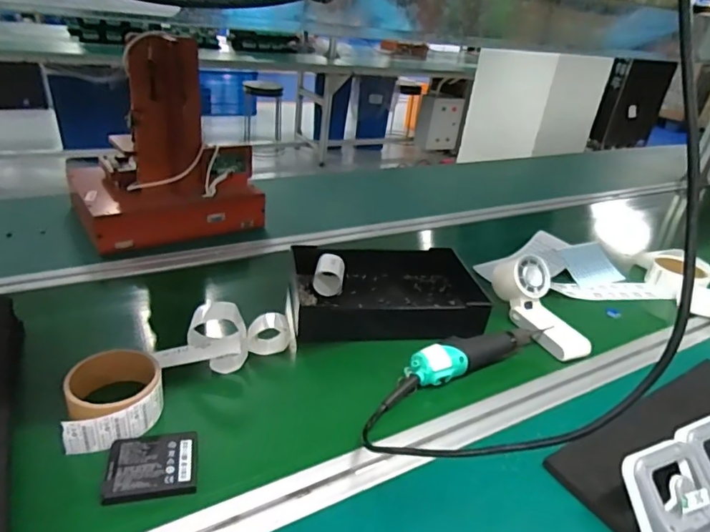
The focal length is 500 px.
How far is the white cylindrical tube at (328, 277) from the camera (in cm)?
72.4
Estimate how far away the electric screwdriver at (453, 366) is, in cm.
60.5
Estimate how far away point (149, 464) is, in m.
0.441
